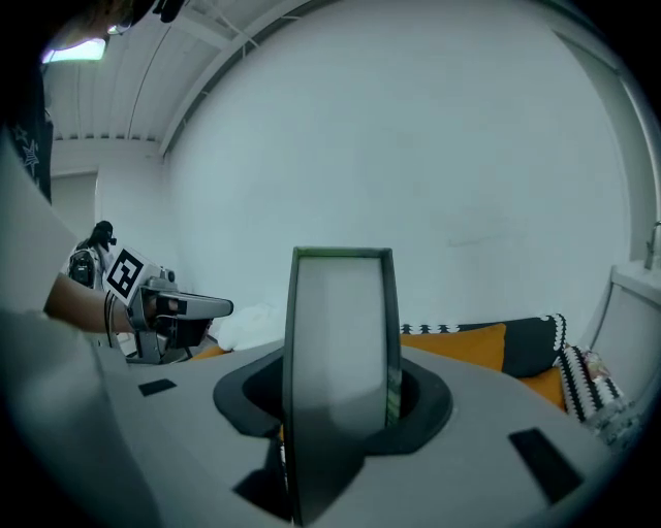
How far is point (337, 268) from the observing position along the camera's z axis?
0.089m

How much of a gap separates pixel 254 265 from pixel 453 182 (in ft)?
3.100

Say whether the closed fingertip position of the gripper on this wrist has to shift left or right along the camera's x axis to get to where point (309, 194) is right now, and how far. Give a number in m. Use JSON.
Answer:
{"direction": "left", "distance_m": 0.086}

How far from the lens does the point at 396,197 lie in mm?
470

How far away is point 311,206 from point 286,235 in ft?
0.575

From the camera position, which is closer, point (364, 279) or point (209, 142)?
point (364, 279)

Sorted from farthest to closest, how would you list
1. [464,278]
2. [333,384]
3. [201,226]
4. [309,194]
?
[201,226] → [309,194] → [464,278] → [333,384]

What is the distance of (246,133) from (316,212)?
69.7 cm

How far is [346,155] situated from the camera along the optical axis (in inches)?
19.96

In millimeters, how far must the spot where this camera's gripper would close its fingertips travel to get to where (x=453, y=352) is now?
450

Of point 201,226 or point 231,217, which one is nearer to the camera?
point 231,217

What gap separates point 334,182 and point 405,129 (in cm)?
31.6

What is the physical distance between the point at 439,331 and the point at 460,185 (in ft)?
1.575

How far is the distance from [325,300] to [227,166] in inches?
45.15

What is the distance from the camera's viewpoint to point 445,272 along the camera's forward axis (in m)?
0.443

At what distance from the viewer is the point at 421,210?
1.454 ft

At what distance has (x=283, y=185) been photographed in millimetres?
637

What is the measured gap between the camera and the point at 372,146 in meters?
0.463

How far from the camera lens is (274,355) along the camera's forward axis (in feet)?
0.253

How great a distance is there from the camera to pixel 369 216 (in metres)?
0.521

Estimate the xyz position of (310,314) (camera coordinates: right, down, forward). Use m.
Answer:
(-0.012, 0.028, 0.081)

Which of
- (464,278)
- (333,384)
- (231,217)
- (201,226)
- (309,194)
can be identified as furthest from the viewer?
(201,226)

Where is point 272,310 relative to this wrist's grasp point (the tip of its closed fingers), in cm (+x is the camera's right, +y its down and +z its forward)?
(-28.9, 18.7, 61.3)

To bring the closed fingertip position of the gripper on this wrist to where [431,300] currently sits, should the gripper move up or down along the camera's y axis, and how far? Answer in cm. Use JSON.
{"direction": "down", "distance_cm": 7.9}

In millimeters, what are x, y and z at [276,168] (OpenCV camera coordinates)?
(-260, -434, 636)

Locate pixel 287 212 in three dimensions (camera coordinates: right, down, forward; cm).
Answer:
(-19.7, -21.7, 65.3)
